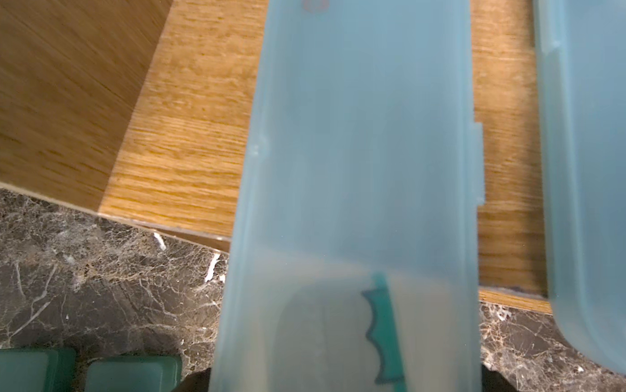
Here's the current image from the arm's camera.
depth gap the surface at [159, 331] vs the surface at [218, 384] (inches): 9
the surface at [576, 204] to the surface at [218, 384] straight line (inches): 4
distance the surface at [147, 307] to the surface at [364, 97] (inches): 12
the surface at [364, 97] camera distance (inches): 4
